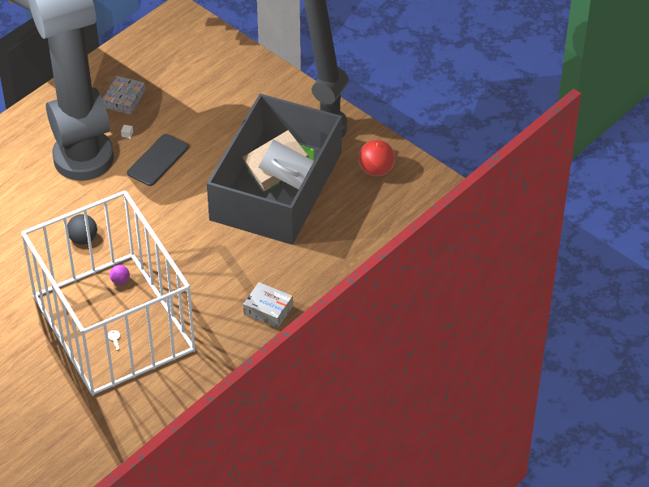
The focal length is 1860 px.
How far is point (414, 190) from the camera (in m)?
4.19
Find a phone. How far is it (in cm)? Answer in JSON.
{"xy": [157, 159], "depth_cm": 424.7}
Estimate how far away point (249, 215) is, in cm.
406.9
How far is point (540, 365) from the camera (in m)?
4.46
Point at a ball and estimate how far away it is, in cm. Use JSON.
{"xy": [80, 230], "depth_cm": 404.0}
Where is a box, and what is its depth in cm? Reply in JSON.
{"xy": [268, 304], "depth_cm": 393.0}
